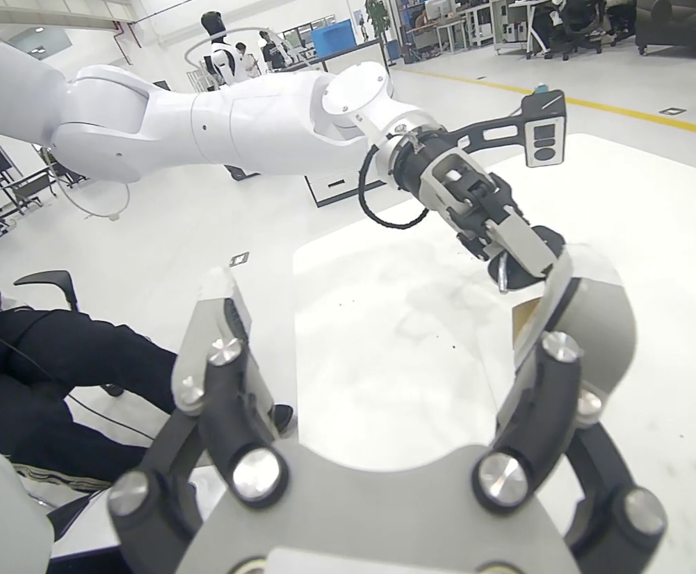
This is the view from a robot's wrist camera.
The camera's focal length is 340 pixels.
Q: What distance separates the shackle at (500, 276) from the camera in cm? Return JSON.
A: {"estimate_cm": 25.2}
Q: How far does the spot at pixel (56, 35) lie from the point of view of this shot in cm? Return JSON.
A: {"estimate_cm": 448.4}
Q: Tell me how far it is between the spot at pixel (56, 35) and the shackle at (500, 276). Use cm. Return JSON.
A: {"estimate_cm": 732.4}
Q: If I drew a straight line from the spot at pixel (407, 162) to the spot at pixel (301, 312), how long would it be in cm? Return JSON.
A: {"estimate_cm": 27.2}
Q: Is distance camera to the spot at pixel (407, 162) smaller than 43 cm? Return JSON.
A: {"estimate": true}
